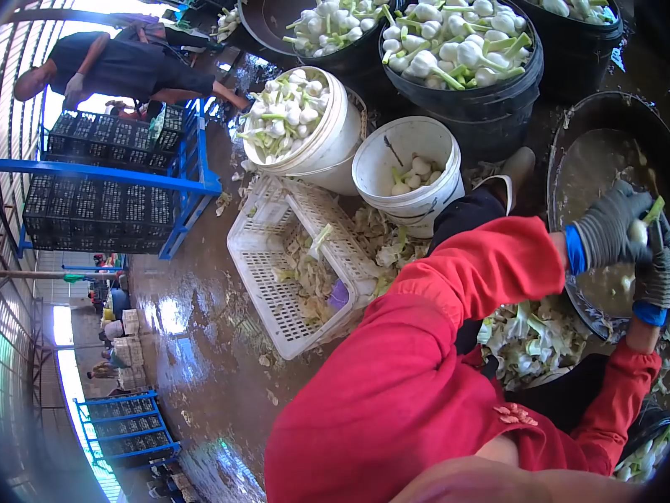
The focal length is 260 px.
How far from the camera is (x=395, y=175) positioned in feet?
2.430

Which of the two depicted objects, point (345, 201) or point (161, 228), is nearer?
point (345, 201)

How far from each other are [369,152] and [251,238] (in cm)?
60.6

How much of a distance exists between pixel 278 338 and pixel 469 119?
808mm

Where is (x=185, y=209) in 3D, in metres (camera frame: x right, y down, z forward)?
(-1.154, -0.326, 1.741)

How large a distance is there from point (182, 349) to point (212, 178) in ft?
6.073

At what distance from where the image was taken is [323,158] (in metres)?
0.639

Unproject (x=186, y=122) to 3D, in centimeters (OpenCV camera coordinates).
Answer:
(-148.6, -130.3, 205.6)

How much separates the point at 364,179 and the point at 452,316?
1.608ft

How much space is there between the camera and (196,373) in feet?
6.575

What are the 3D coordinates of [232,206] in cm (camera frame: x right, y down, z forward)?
(-64.0, -28.5, 151.3)

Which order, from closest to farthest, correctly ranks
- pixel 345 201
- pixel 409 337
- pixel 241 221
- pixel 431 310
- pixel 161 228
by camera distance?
pixel 409 337 → pixel 431 310 → pixel 241 221 → pixel 345 201 → pixel 161 228

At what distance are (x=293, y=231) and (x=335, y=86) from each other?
2.293 feet

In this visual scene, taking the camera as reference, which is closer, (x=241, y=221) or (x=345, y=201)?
(x=241, y=221)

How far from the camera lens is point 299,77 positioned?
597mm

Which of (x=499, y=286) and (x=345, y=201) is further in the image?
(x=345, y=201)

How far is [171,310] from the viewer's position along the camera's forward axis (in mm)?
2445

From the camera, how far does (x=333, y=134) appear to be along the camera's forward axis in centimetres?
57.4

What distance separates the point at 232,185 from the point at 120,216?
105.5cm

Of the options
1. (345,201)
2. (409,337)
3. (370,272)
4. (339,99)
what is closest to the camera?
(409,337)

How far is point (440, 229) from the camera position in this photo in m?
0.366

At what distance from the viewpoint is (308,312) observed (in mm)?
924

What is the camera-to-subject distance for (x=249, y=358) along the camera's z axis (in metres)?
1.375
